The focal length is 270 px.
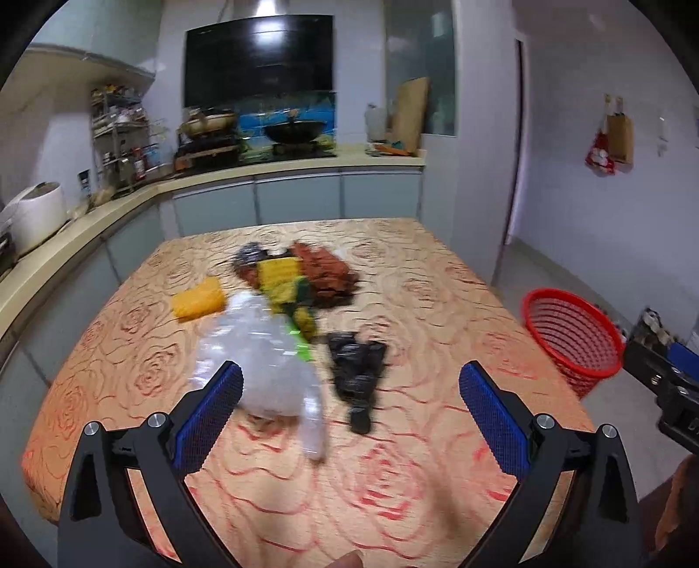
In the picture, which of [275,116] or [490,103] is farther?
[275,116]

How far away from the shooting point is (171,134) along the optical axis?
43.93 inches

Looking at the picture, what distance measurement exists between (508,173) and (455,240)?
1.300 feet

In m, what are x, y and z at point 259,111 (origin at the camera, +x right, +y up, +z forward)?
(-0.516, 1.024, 1.235)

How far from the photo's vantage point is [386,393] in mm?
230

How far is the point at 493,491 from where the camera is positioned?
0.139 m

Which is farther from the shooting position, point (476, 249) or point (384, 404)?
point (476, 249)

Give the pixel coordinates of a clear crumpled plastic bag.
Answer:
(262, 363)

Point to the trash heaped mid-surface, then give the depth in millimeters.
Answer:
[357, 368], 216 millimeters

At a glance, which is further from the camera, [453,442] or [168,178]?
[168,178]

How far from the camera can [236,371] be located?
0.330ft

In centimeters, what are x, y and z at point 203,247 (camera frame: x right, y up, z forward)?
(-31.6, 9.4, 51.9)

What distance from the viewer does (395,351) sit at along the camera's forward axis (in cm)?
27.5

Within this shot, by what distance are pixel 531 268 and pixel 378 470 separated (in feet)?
7.346

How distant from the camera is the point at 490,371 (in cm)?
24.3

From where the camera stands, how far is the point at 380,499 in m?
0.147

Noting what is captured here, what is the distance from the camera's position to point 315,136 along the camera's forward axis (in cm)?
116.5

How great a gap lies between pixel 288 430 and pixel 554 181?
241.5cm

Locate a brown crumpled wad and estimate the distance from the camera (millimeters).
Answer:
(326,273), 321 millimeters

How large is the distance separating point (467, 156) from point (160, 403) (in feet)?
3.605
